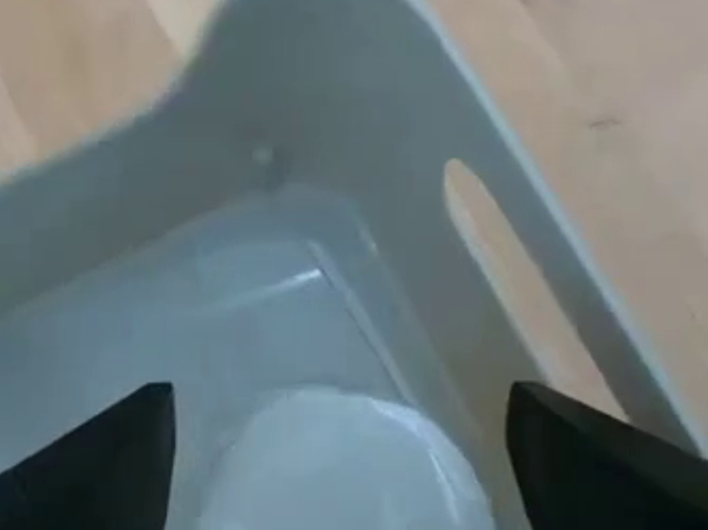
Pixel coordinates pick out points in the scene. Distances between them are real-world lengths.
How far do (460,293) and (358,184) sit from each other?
0.039 meters

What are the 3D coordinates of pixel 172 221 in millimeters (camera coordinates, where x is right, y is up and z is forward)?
(-47, 11, 174)

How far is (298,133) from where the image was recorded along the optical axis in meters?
0.159

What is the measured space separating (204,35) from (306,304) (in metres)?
0.079

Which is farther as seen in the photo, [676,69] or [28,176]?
[676,69]

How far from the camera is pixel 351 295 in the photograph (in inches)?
7.06

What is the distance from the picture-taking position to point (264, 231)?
0.595ft

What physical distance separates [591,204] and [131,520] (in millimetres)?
151

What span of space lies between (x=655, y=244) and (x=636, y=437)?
117 mm

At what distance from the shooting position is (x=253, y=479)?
103 mm

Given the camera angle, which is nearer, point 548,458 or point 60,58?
point 548,458

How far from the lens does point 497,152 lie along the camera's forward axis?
10.9 centimetres

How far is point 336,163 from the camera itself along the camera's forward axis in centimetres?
16.9

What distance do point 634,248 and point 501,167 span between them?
95 millimetres

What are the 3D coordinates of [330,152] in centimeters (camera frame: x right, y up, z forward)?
(-0.6, 2.7, 16.6)

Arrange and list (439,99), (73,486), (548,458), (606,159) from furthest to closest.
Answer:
(606,159), (439,99), (548,458), (73,486)

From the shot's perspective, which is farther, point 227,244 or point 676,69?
point 676,69

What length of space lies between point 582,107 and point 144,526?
0.164 m

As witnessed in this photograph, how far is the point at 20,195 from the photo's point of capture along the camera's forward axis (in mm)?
128

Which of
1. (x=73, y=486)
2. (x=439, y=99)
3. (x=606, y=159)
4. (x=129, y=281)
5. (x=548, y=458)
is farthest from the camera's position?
(x=606, y=159)

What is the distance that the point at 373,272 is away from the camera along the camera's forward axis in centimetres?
18.1

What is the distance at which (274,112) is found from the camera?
0.485 ft

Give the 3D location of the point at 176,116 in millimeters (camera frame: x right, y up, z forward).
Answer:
(-35, 29, 132)
